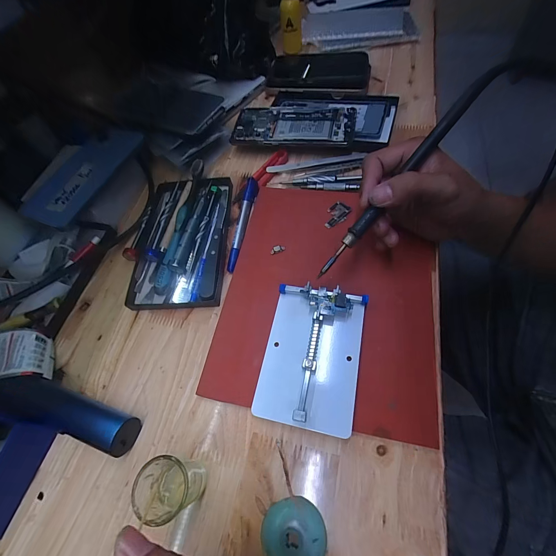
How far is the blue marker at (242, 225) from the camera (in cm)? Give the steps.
Edges: (255, 178), (227, 269)
Physical span parallel to the image plane: about 10.9 cm
Apparent span = sqrt((255 - 227)^2 + (269 - 178)^2) = 95 px
Focal length: about 290 px
Distance from the camera = focal length * physical span / apparent span = 290 * 10.9 / 95 = 33.3 cm
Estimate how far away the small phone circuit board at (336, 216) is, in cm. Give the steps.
Edges: (344, 203), (327, 228)
Physical span parallel to the image plane: about 3.4 cm
Apparent span = sqrt((344 - 327)^2 + (228 - 203)^2) = 30 px
Distance from the camera = focal length * physical span / apparent span = 290 * 3.4 / 30 = 32.9 cm
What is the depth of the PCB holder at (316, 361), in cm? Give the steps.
Edges: (337, 286), (304, 429)
Physical span parallel to the image plane: about 12.6 cm
Apparent span = sqrt((337 - 304)^2 + (429 - 286)^2) = 147 px
Distance from the camera = focal length * physical span / apparent span = 290 * 12.6 / 147 = 24.9 cm
